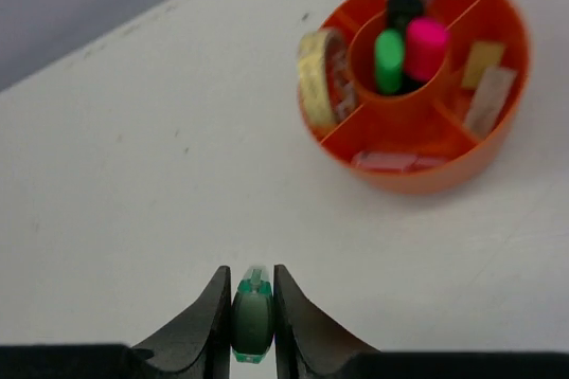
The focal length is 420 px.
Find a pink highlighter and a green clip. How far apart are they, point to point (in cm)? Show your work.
Pink highlighter: at (426, 49), depth ≈ 24.6 cm
Green clip: at (252, 331), depth ≈ 11.3 cm
Offset across the image ≈ 16.6 cm
Depth offset = 24.6 − 11.3 = 13.3 cm
Total distance = √(offset across the image² + depth offset²) = √(16.6² + 13.3²) = 21.3 cm
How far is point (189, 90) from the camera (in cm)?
48.6
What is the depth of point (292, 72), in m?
0.427
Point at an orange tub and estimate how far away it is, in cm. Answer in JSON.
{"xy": [422, 121], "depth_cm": 28.9}
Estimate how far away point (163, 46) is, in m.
0.516
